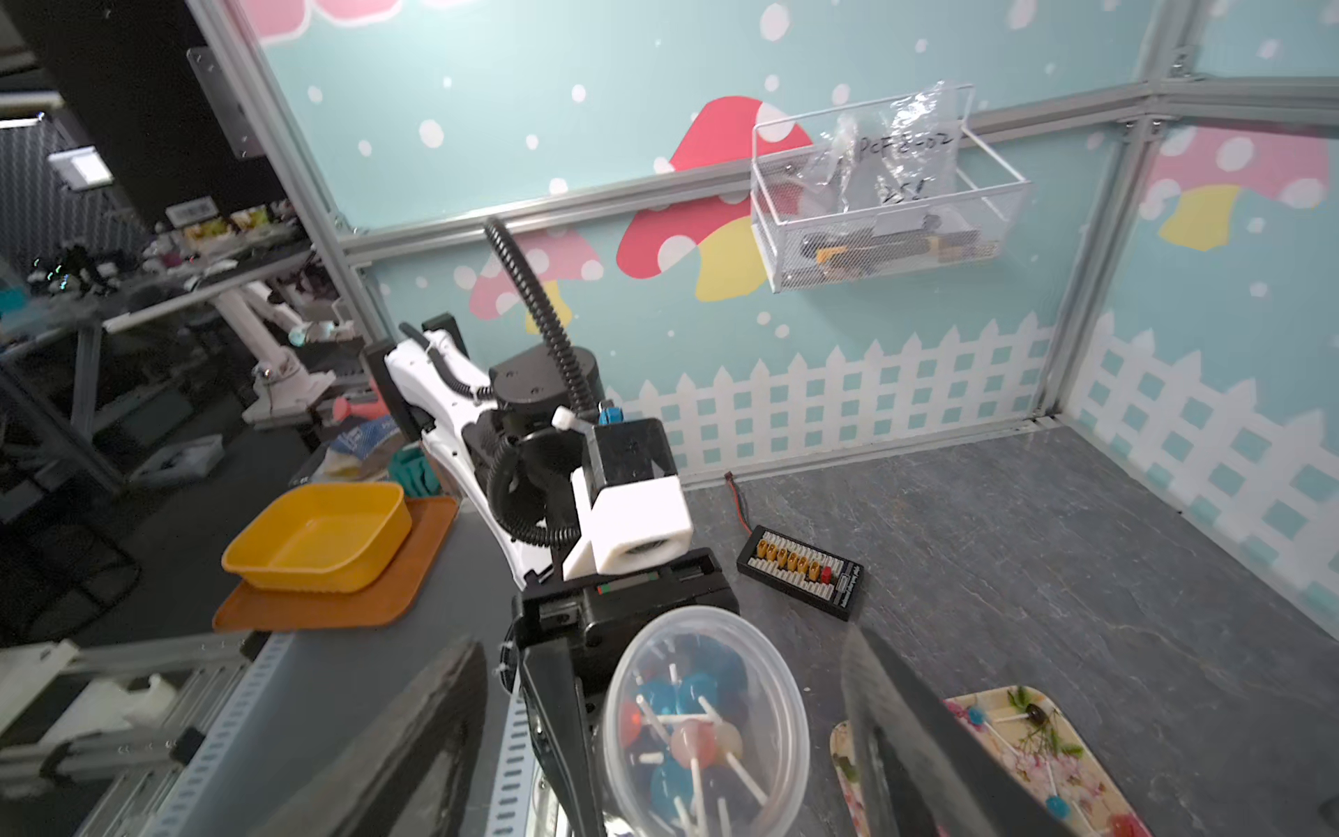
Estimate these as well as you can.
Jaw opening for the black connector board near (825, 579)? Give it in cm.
about 6.6cm

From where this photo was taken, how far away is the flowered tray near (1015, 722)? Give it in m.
about 0.440m

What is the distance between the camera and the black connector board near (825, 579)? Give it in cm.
about 57.1cm

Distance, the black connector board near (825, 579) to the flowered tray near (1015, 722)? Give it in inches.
about 8.0in

